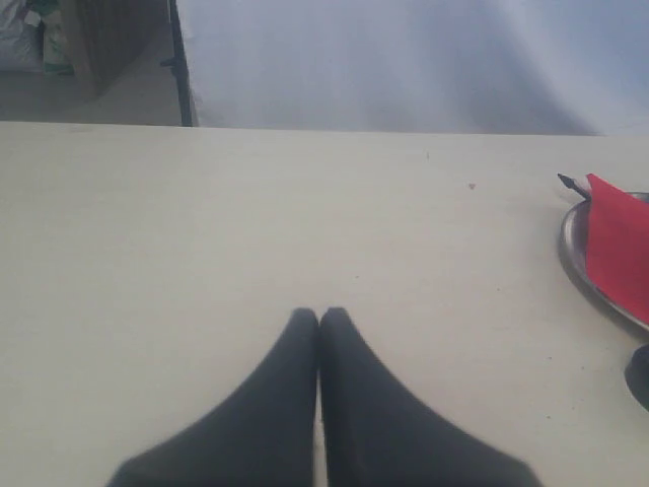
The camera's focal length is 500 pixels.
Does the tray appear deeper in the image than the spot at (304,163)? (Y/N)
Not visible? Then just say "can't see it".
N
the depth at the spot at (629,117), in inches? Digits only.
30.8
what is distance of the spot at (621,362) to the camera
(Unit: inches) Digits only.
14.0
